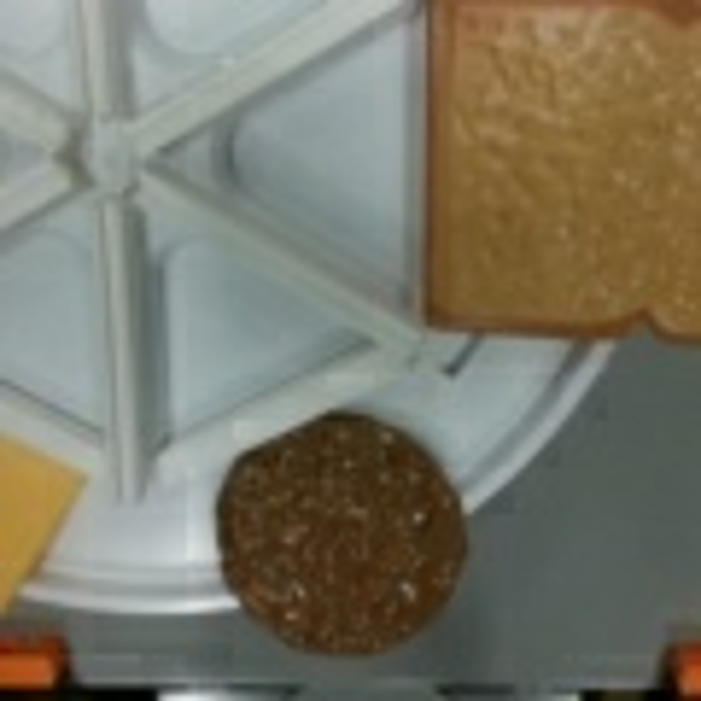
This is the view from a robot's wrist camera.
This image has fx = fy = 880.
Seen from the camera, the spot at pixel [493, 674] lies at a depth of 15.0 inches.
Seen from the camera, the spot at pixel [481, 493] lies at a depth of 9.9 inches.
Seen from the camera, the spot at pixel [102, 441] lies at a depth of 9.7 inches.
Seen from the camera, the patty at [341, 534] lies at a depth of 10.0 inches.
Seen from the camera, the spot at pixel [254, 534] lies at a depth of 10.1 inches.
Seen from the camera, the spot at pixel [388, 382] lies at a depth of 9.5 inches.
